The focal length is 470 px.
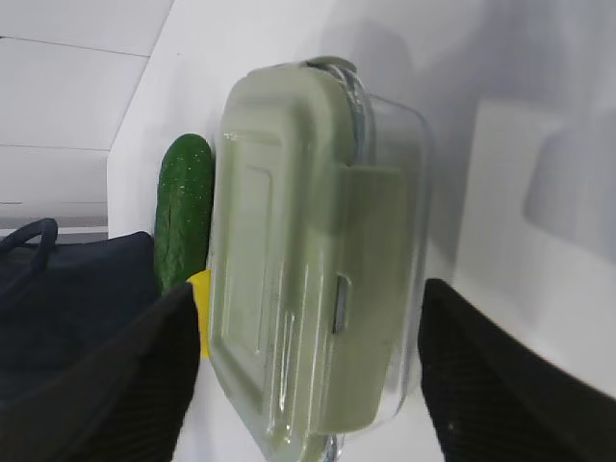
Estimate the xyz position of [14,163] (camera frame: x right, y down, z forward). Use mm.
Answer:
(-631, -108, 1018)

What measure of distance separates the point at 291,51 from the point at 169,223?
18.5cm

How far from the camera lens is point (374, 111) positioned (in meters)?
0.147

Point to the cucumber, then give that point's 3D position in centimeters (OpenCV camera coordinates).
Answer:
(184, 217), at (-10.3, 0.3, 38.6)

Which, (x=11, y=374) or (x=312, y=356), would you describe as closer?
(x=312, y=356)

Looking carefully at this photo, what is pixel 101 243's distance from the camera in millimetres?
565

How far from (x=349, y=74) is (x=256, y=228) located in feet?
0.215

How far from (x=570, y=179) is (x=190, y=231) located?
0.312 metres

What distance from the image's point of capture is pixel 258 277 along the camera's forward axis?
0.176m

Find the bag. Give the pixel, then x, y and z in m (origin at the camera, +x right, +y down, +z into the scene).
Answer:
[68,308], at (-0.224, 0.088, 0.441)

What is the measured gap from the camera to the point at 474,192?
0.531 feet

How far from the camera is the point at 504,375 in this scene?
0.077 metres

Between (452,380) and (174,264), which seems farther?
(174,264)

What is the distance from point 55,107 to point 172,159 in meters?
0.525

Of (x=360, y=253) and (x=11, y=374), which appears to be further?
(x=11, y=374)

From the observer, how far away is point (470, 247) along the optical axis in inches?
6.45

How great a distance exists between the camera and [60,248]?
0.523 metres

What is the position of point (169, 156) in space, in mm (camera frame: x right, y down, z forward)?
(-114, -47, 386)

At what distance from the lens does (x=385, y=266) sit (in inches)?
5.91

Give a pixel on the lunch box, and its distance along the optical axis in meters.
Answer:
(308, 241), 0.146 meters
